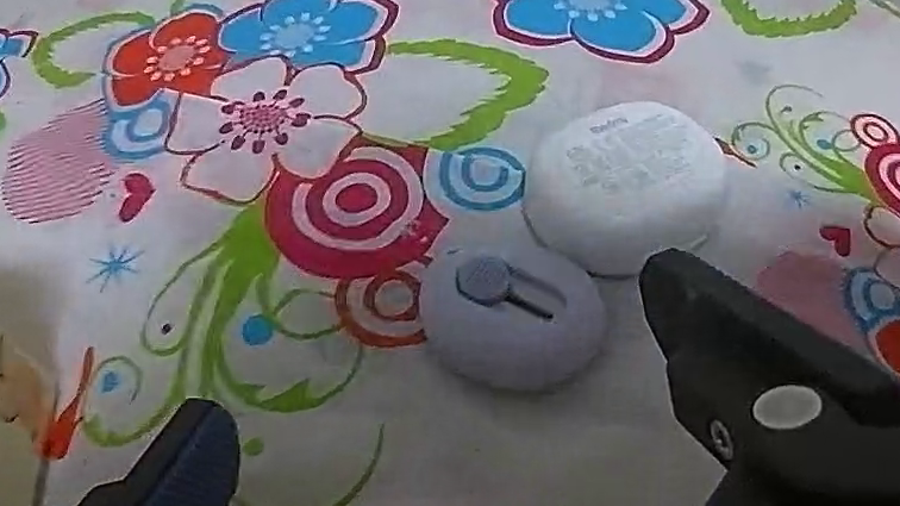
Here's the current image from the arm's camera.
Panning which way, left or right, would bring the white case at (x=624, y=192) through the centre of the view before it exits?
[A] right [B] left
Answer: [A] right
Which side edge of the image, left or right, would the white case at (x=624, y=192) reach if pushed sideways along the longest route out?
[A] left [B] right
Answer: [A] left
